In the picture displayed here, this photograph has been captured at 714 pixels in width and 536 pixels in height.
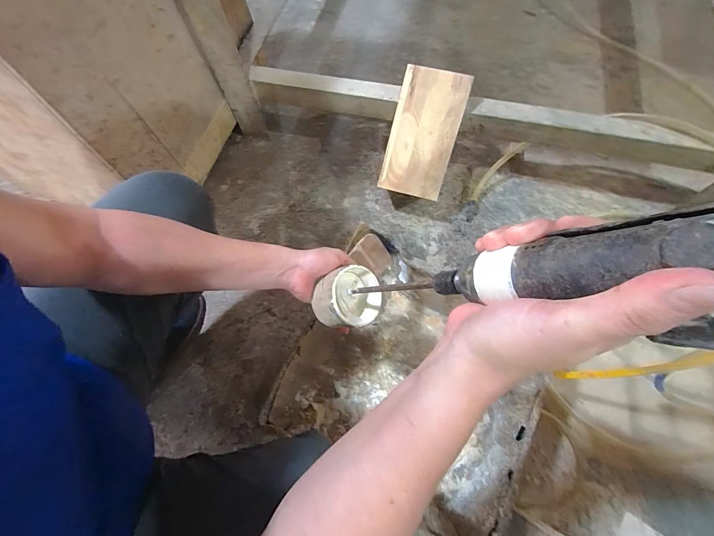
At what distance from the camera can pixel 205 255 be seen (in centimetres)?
36.0

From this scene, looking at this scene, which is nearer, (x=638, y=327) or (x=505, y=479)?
(x=638, y=327)

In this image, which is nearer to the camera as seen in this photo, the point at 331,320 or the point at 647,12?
the point at 331,320

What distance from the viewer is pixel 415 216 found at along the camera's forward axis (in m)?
0.777

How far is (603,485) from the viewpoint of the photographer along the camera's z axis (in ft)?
1.832

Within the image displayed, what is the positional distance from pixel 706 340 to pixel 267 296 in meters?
0.660

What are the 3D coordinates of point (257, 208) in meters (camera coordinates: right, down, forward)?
(-0.241, -0.143, 0.788)

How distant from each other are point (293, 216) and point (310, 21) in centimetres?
74.5

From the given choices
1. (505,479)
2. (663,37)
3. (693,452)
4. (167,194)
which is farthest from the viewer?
(663,37)

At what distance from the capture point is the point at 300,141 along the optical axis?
2.850 feet

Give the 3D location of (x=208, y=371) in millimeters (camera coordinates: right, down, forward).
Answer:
(-294, 203, 646)

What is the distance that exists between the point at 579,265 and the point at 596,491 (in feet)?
2.003

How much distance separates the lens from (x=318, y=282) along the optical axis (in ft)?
1.436

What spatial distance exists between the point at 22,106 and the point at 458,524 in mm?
853

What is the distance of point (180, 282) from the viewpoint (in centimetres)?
35.9

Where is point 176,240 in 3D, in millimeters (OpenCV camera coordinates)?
(-193, -30, 347)

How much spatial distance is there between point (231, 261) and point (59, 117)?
0.346 meters

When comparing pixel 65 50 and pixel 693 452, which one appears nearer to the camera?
pixel 65 50

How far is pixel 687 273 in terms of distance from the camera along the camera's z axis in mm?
115

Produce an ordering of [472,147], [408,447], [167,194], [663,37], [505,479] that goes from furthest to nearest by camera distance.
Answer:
[663,37]
[472,147]
[505,479]
[167,194]
[408,447]

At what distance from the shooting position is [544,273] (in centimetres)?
17.0

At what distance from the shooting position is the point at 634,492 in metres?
0.562

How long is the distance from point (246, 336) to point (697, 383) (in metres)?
0.835
